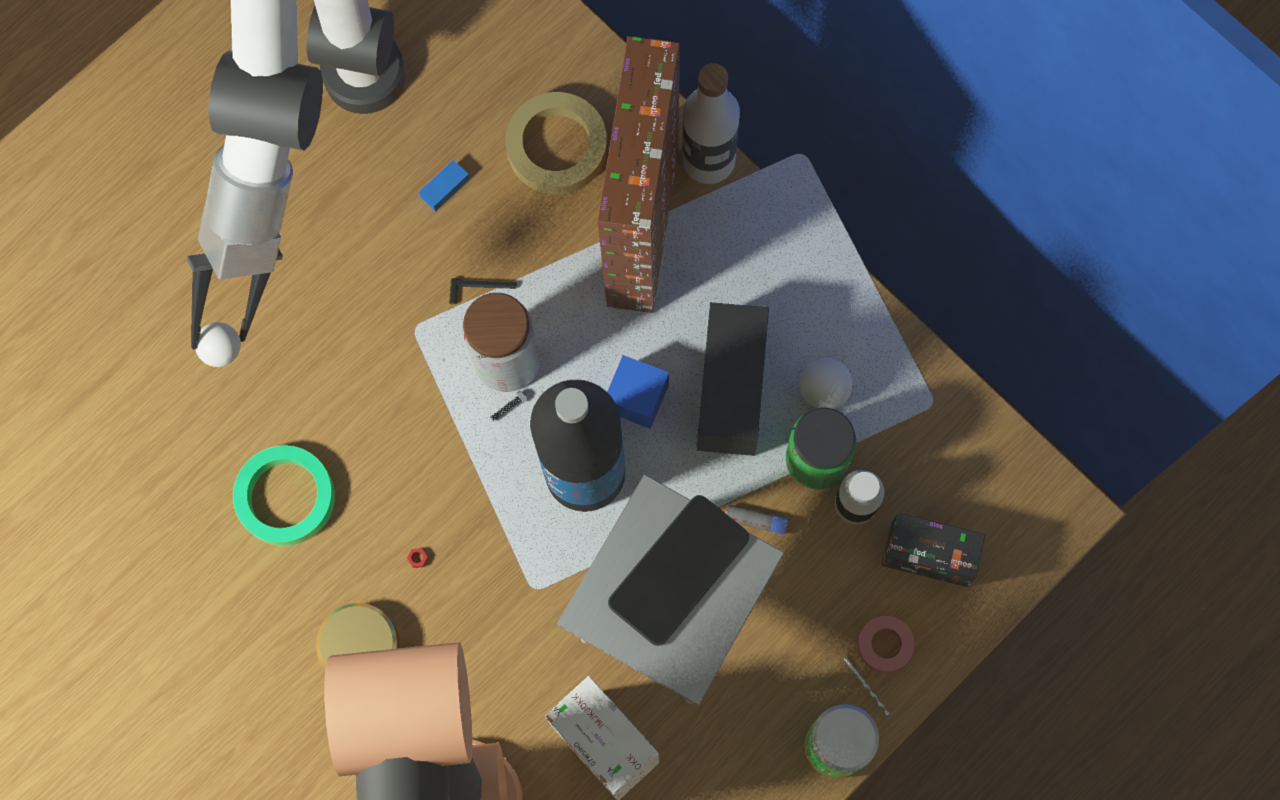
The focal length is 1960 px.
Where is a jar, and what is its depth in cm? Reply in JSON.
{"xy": [820, 448], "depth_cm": 201.8}
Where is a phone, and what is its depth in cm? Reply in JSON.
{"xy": [678, 570], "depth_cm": 191.8}
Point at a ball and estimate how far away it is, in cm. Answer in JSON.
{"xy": [218, 344], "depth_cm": 185.0}
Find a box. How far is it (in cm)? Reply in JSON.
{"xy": [640, 173], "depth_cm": 190.2}
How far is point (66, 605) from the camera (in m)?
2.10
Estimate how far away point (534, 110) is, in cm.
220.4
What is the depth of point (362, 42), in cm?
210.3
